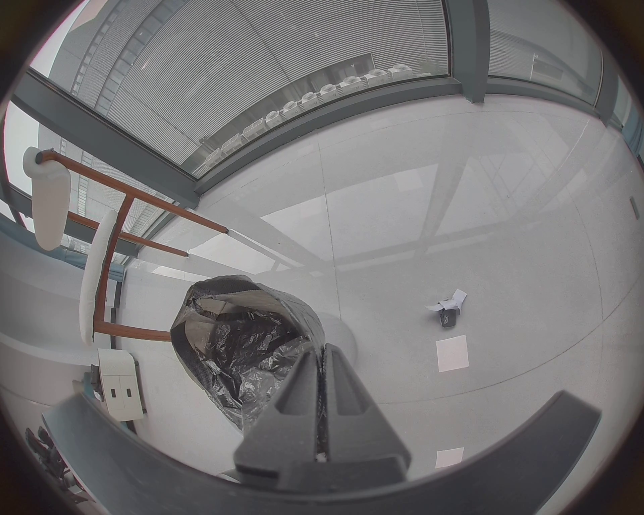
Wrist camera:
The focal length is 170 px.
Report the depth value at the spot at pixel <312, 149>. (in mm)
Answer:
It's about 545 millimeters away.
Which object, the spot at pixel <163, 292> or the spot at pixel <232, 121>, has more distance to the camera?
Answer:
The spot at pixel <163, 292>, by depth.
What distance separates the spot at pixel <329, 260> from the camera, in mm?
Answer:
425 millimeters from the camera.
